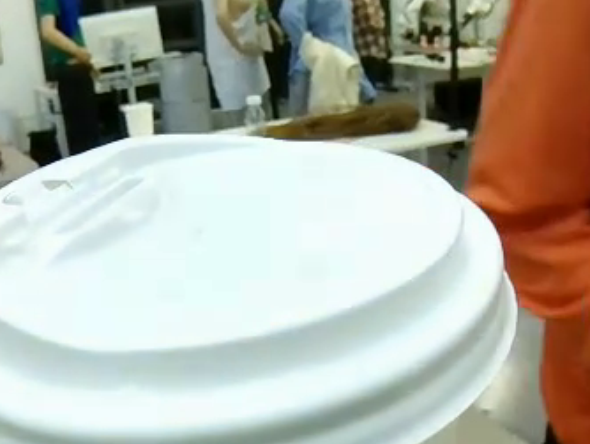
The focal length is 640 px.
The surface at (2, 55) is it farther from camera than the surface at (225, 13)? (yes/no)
Yes.
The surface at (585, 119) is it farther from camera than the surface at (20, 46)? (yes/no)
No.
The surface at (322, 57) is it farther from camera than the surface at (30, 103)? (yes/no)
No.
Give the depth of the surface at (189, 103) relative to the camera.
4.8 m.
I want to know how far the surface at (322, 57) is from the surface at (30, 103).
4.2 m.
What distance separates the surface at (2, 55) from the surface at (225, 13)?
3.7 m.
